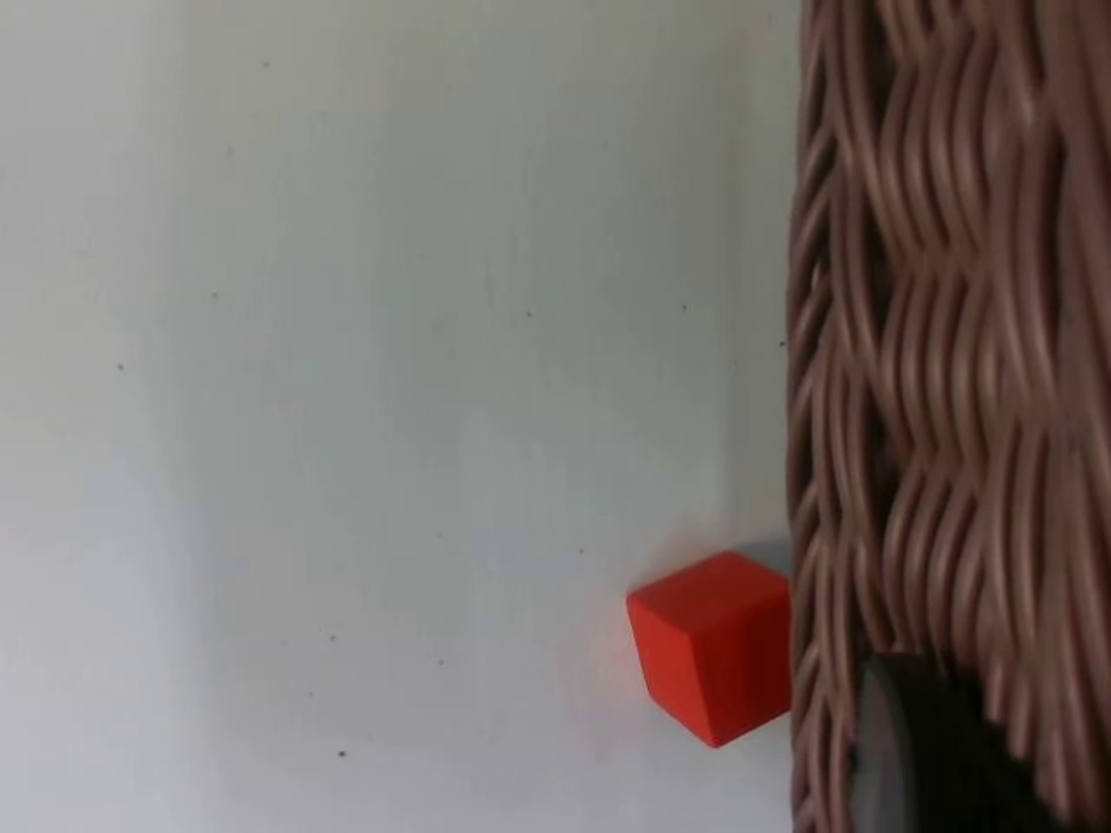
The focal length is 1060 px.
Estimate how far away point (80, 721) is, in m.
0.206
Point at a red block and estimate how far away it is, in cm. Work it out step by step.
Pixel: (716, 644)
Opposite edges: (702, 557), (743, 734)
Size in the image = √((743 - 702)² + (734 - 557)²) = 182 px
True size ≈ 4.2 cm
Distance = focal length × true size / size in the image = 1060 × 4.2 / 182 = 24.5 cm
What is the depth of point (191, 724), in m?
0.215
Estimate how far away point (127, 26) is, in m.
0.190
